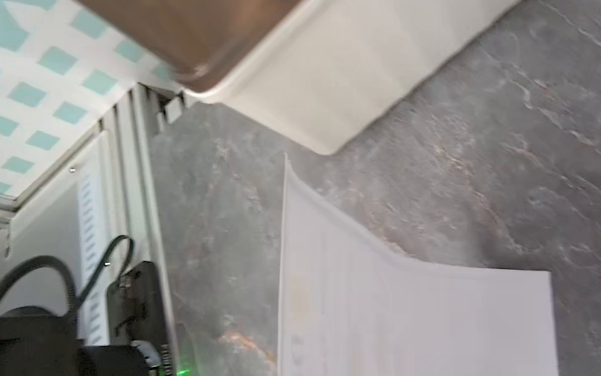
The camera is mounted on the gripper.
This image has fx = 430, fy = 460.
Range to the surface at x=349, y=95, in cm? 27.1
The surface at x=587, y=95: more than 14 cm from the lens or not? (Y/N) Y
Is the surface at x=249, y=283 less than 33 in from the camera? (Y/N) Y
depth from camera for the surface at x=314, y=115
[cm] 27.0
